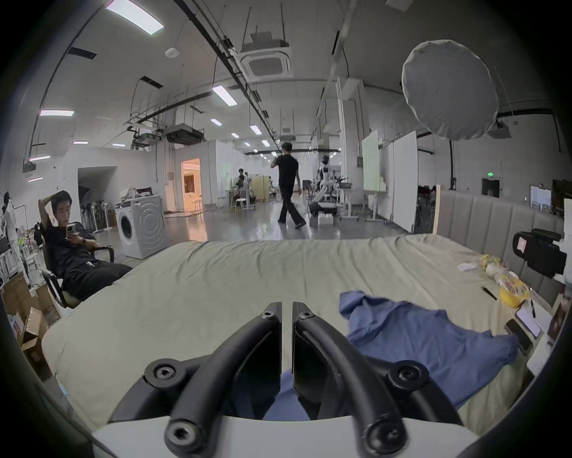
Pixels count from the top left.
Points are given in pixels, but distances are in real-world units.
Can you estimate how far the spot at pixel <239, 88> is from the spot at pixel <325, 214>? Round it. 14 ft
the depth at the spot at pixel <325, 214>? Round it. 12 ft
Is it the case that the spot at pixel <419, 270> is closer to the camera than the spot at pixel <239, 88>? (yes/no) yes
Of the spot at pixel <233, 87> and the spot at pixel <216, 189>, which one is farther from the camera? the spot at pixel <216, 189>
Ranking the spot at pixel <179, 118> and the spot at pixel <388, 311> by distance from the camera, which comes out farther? the spot at pixel <179, 118>
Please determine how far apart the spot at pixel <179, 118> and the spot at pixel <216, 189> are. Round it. 12 ft
